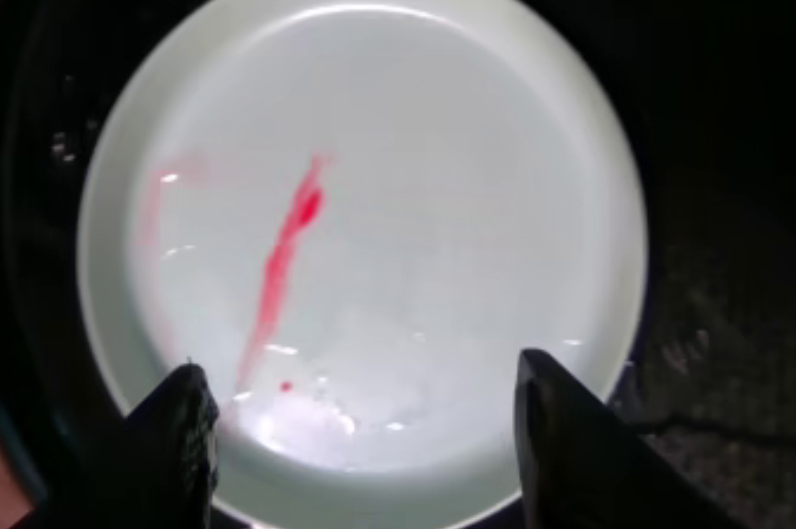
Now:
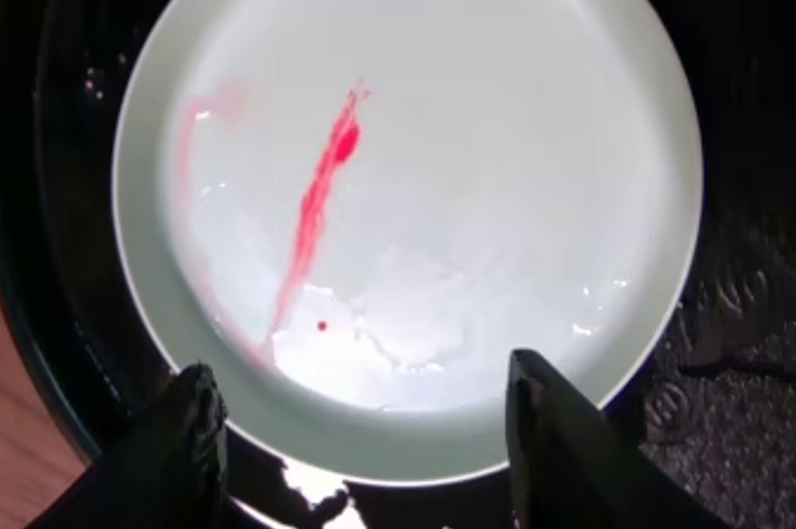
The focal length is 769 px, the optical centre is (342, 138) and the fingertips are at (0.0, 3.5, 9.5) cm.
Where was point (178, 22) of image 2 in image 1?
[147, 88]
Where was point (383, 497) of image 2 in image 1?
out of view
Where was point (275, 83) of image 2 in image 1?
[240, 149]
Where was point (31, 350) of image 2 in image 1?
out of view
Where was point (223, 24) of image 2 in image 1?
[190, 91]
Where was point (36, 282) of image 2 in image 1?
[0, 345]
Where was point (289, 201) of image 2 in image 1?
[254, 264]
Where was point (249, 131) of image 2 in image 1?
[214, 194]
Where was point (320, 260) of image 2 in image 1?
[283, 322]
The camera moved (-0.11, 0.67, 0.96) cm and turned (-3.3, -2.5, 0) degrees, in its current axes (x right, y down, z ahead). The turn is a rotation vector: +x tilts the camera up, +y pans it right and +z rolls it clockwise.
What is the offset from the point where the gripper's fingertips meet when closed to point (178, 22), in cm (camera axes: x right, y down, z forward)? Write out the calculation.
Match in image 1: (147, 88)
Lens distortion: small
Corrected for the turn = (147, 88) rotated by (3.3, 2.5, 0) degrees = (181, 44)
Disparity in y = 44 − 22 = 22 px
Pixels from centre = 44 − 138 = -94 px
Depth = (focal length × move down − pixels from centre × move ahead) ÷ disparity = (769 × 0.67 − (-94) × 0.96) ÷ 22 = (515.23 − (-90.24)) ÷ 22 = 605.47 ÷ 22 = 27.5 cm
Right of the camera = (x − centre x) × depth ÷ focal length = (178 − 342) × 27.5 ÷ 769 = -5.9 cm
Down from the camera = (y − centre y) × depth ÷ focal length = (22 − 138) × 27.5 ÷ 769 = -4.1 cm
From the fingertips = (right, down, depth) − fingertips = (-5.9, -4.1, 27.5) − (0.0, 3.5, 9.5) = (-5.9, -7.6, 18.0) cm
Between the fingers? no
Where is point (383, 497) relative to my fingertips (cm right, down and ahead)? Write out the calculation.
Match in image 1: out of view, so can't triangulate
Estimated depth ≈ 23.9 cm
Right of the camera = (x − centre x) × depth ÷ focal length = (383 − 342) × 23.9 ÷ 769 = 1.3 cm
Down from the camera = (y − centre y) × depth ÷ focal length = (497 − 138) × 23.9 ÷ 769 = 11.2 cm
From the fingertips = (right, down, depth) − fingertips = (1.3, 11.2, 23.9) − (0.0, 3.5, 9.5) = (1.3, 7.7, 14.4) cm
Between the fingers? no
